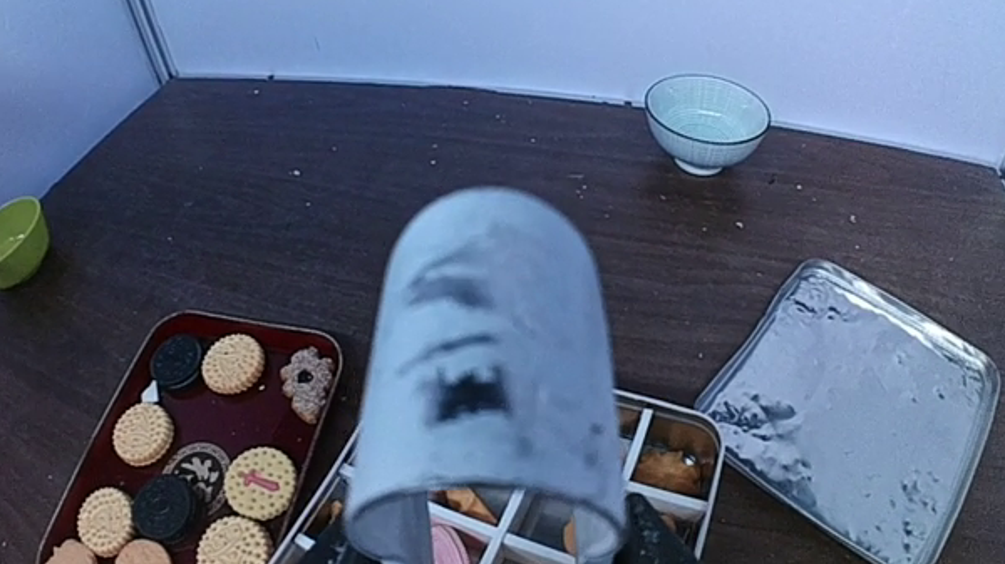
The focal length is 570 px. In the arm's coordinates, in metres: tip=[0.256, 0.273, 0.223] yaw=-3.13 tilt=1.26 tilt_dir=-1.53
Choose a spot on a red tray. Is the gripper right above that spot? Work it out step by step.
Red tray: at (250, 419)
Where the gripper would land: (496, 521)
Gap right in the image ~ -0.182 m
Gap up in the image ~ 0.133 m
Image right, in the arm's axes = (cos(yaw), sin(yaw)) = (cos(-3.13), sin(-3.13)) = (-1.000, -0.012)
Image up, in the arm's axes = (-sin(yaw), cos(yaw)) = (0.012, -1.000)
Move = gap right * image right + gap up * image up = -0.182 * (-1.000, -0.012) + 0.133 * (0.012, -1.000) = (0.184, -0.131) m
Target = tip + move = (0.256, 0.273) + (0.184, -0.131) = (0.440, 0.142) m
Distance to move = sqrt(0.184**2 + (-0.131)**2) = 0.226 m
Lined up (within 0.02 m)? 0.226 >= 0.02, so no
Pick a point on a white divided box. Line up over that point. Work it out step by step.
White divided box: at (525, 539)
Where the gripper would land: (496, 521)
Gap right in the image ~ -0.004 m
Gap up in the image ~ 0.043 m, ignoring height (the point only appears below the landing spot because of the viewpoint)
Image right, in the arm's axes = (cos(yaw), sin(yaw)) = (cos(-3.13), sin(-3.13)) = (-1.000, -0.012)
Image up, in the arm's axes = (-sin(yaw), cos(yaw)) = (0.012, -1.000)
Move = gap right * image right + gap up * image up = -0.004 * (-1.000, -0.012) + 0.043 * (0.012, -1.000) = (0.005, -0.043) m
Target = tip + move = (0.256, 0.273) + (0.005, -0.043) = (0.261, 0.230) m
Distance to move = sqrt(0.005**2 + (-0.043)**2) = 0.043 m
Lined up before the move (within 0.02 m)? 0.043 >= 0.02, so no
